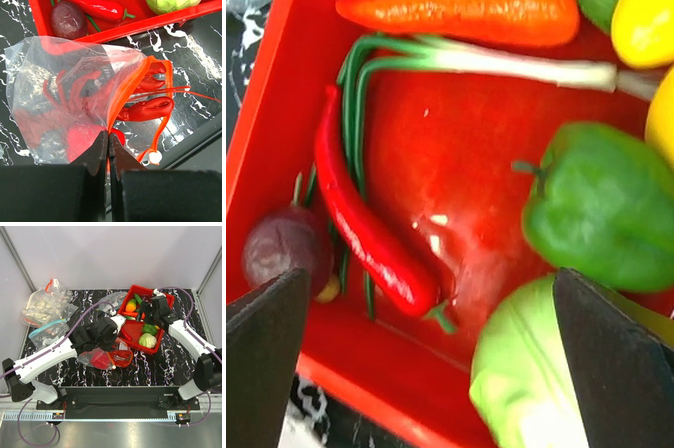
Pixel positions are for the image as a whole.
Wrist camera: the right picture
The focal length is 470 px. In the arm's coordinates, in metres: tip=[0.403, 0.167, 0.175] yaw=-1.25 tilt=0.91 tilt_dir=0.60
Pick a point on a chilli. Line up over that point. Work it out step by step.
Chilli: pixel (363, 226)
Spot straight below the gripper: (517, 246)
Gap right in the picture ~ -0.089 m
Gap up in the picture ~ 0.014 m
Picture right, in the arm's axes = (cos(yaw), sin(yaw)) = (cos(-1.25), sin(-1.25)) = (0.315, -0.949)
Picture up, in the arm's axes = (-sin(yaw), cos(yaw)) = (0.949, 0.315)
Move = gap right * picture right + gap up * picture up = -0.089 * (0.315, -0.949) + 0.014 * (0.949, 0.315) = (-0.015, 0.089) m
Target = tip + move = (0.403, 0.167) + (-0.015, 0.089) = (0.388, 0.256) m
Distance to move = sqrt((-0.015)**2 + 0.089**2) = 0.090 m
Already lined up (within 0.02 m)? 0.090 >= 0.02, so no
